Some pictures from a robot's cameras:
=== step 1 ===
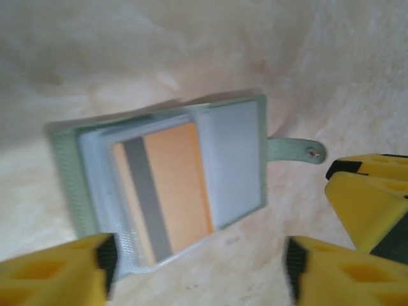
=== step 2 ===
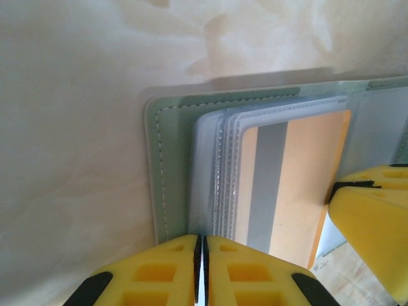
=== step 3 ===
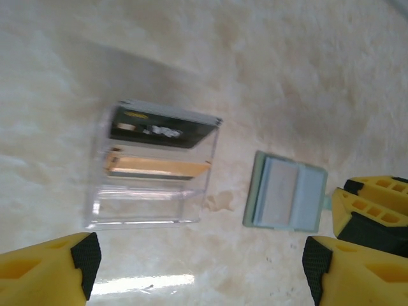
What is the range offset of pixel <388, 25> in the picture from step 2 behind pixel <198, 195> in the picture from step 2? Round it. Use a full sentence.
Taking pixel <198, 195> in the picture from step 2 as the reference, pixel <388, 25> in the picture from step 2 is farther away by 3 cm.
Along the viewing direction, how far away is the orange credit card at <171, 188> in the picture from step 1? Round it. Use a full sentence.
The orange credit card at <171, 188> in the picture from step 1 lies at roughly 17 cm from the camera.
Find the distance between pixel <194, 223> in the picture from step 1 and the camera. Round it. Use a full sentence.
The image puts pixel <194, 223> in the picture from step 1 at a depth of 19 cm.
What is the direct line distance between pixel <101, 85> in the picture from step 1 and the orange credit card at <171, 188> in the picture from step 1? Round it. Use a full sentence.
Going straight from pixel <101, 85> in the picture from step 1 to the orange credit card at <171, 188> in the picture from step 1 covers 8 cm.
